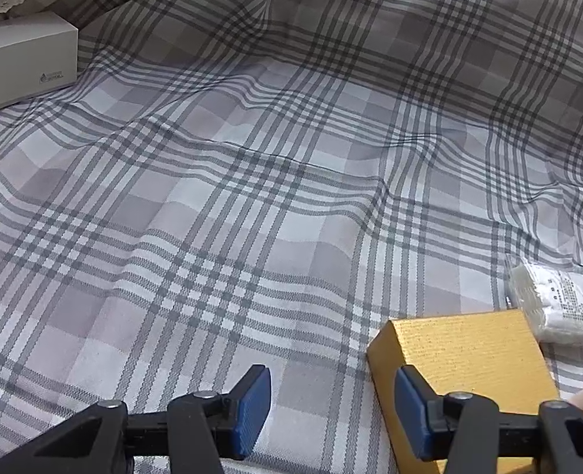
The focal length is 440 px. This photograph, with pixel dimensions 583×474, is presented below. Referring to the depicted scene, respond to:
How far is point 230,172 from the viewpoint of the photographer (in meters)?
0.288

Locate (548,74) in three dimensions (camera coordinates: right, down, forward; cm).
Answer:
(25.7, -17.3, 37.3)

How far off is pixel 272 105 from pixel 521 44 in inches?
10.15

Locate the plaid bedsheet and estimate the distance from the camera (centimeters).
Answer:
[214, 184], 27.7 centimeters

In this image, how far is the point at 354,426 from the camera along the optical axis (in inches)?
7.55

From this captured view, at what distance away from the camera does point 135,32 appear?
1.191 feet

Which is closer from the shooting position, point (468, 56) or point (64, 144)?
point (64, 144)

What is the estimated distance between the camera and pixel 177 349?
20.1 centimetres

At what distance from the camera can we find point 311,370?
20.6 cm

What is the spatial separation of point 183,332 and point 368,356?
0.308ft

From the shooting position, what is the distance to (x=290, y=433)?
0.184m

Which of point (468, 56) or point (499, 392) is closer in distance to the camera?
point (499, 392)

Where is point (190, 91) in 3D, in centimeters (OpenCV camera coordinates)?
(-8.6, -12.2, 34.7)

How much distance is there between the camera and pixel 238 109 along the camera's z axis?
33.6 centimetres

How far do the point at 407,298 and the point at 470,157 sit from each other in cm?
18.5

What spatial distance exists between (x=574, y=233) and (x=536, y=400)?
0.692 ft

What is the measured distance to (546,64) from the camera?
0.368 meters

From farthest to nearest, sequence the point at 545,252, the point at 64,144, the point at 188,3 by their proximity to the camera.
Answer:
the point at 188,3
the point at 545,252
the point at 64,144
